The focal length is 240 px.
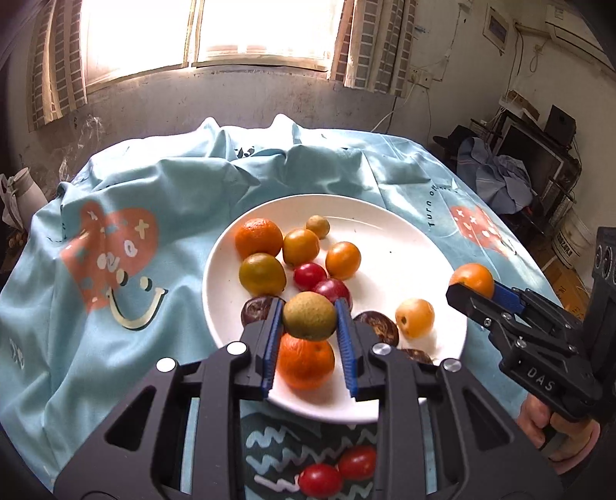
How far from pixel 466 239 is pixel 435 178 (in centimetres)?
16.7

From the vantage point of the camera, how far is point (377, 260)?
0.268m

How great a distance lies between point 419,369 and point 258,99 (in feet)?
3.290

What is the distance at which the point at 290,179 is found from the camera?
1.056ft

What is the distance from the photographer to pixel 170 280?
207 mm

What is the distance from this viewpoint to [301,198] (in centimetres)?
28.8

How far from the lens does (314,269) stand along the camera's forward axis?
0.687 feet

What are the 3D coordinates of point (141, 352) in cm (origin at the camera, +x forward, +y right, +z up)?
(14.1, -13.5, -8.8)

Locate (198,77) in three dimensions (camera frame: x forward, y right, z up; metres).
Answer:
(0.663, -0.418, 0.631)

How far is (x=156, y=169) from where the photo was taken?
0.761 ft

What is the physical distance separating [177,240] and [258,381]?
224 millimetres

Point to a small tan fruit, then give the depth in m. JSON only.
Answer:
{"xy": [309, 315], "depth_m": 0.105}

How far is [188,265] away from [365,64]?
0.822 m

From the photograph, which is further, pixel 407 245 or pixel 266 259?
pixel 407 245

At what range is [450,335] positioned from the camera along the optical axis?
0.182 meters

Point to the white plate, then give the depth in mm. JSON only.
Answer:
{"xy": [216, 277], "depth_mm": 193}

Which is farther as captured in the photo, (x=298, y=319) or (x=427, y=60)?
(x=427, y=60)

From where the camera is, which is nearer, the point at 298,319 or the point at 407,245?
the point at 298,319

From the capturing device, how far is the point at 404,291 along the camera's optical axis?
0.241 metres
